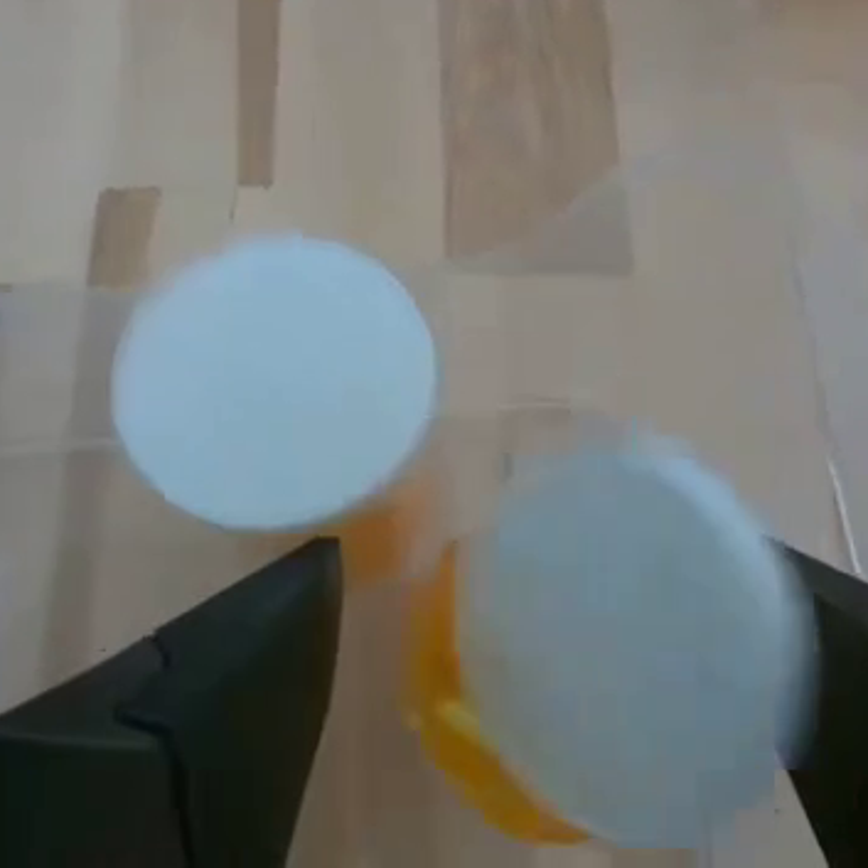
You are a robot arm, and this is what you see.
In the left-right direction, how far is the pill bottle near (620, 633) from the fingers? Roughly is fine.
right: 8 millimeters

